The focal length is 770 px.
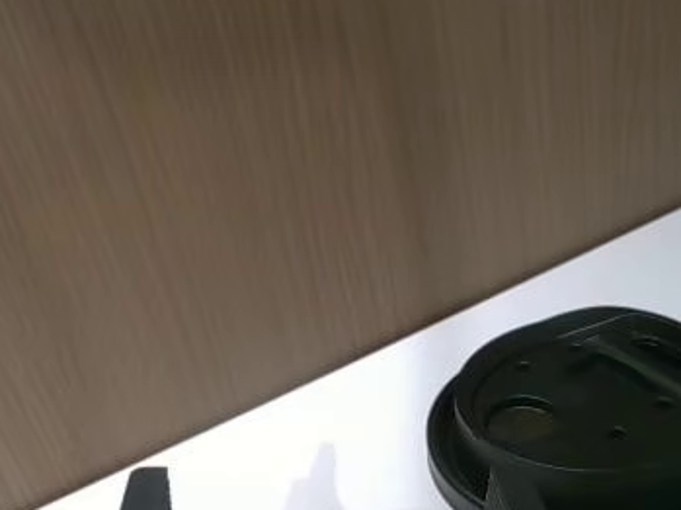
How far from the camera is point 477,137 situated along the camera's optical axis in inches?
17.05

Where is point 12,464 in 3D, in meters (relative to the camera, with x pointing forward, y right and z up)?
(0.358, -0.160, -0.102)

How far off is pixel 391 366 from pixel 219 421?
0.10 m

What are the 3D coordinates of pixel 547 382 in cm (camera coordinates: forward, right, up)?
(19.9, 5.3, -3.3)

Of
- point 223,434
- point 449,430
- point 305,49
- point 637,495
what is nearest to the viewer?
point 637,495

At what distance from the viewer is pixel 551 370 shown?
204 millimetres

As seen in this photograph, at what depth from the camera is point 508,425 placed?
0.19 meters

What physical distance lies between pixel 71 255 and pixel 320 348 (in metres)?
0.15

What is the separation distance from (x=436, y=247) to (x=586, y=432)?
26.6 centimetres

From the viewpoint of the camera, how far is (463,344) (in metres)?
0.43

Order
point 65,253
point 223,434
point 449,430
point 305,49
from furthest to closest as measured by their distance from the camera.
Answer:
point 223,434
point 305,49
point 65,253
point 449,430

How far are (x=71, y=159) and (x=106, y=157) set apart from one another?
15 millimetres

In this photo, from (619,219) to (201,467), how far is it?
12.29 inches

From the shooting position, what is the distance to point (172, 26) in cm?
33.4

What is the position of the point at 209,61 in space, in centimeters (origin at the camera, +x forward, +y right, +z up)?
(34.6, -5.8, 8.5)

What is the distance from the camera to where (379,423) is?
0.39m

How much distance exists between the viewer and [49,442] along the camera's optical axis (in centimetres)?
36.4

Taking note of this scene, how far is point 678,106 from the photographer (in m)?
0.50

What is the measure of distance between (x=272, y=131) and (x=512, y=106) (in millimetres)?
145

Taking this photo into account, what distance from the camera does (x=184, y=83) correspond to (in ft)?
1.13

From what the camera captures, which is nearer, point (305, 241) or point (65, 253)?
point (65, 253)

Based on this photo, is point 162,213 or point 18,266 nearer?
point 18,266

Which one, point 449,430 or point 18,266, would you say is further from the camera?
point 18,266
